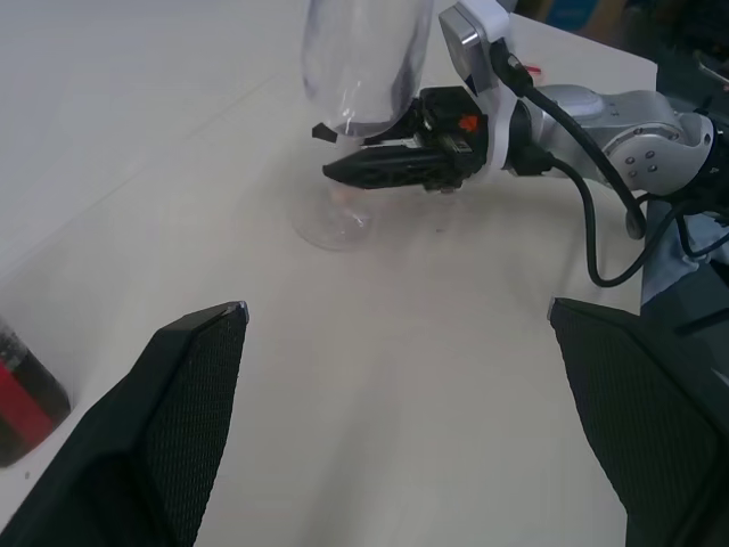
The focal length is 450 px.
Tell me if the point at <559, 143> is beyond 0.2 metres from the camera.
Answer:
yes
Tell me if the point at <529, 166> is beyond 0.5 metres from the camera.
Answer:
no
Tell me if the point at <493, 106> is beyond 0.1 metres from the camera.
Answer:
yes
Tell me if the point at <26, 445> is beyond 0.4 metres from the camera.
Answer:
no
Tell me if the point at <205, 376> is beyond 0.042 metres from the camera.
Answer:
yes
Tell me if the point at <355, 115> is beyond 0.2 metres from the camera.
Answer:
yes
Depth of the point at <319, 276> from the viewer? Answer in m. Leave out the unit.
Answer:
0.305
